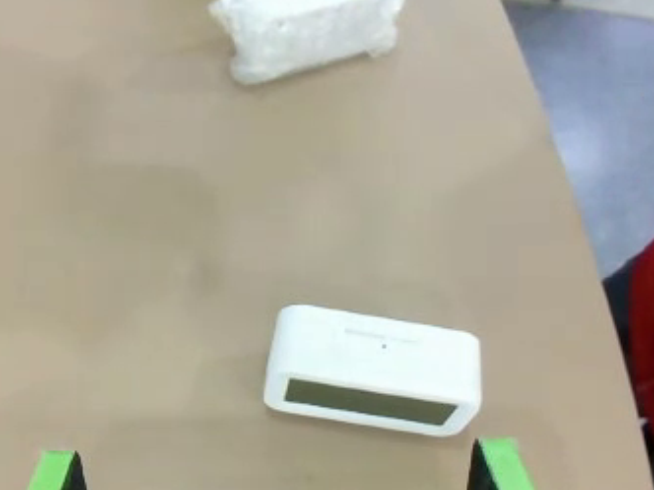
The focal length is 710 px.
The spot at x=428, y=24 or the spot at x=526, y=376, farther from camera? Return JSON.
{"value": "spot at x=428, y=24"}

What's the range from the camera to the spot at x=341, y=54 in centimetres? Return JSON.
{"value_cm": 65.4}

Is the spot at x=588, y=302 at less than 90 centimeters from the camera? Return JSON.
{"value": true}

Work out how far the spot at x=495, y=166 is from the camera's viewpoint. (Unit: centimetres) Return JSON.
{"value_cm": 62.7}

checking depth order, the spot at x=558, y=8 or the spot at x=491, y=73 nearer the camera? Return JSON.
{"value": "spot at x=491, y=73"}

Estimate, in the real 3D scene, the distance from the spot at x=558, y=8 to the spot at x=526, y=376. (Unit: centimetres) Return JSON.
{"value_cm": 206.4}

